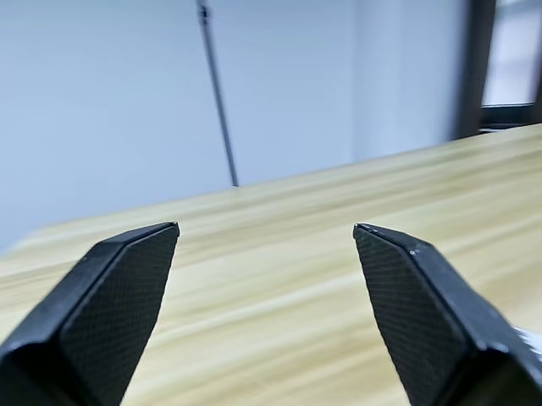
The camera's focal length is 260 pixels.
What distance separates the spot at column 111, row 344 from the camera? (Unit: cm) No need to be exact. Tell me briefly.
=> I'd estimate 6 centimetres.
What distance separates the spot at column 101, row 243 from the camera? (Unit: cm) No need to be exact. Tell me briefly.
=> I'd estimate 7 centimetres.
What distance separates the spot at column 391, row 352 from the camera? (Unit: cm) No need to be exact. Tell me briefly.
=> I'd estimate 8 centimetres.
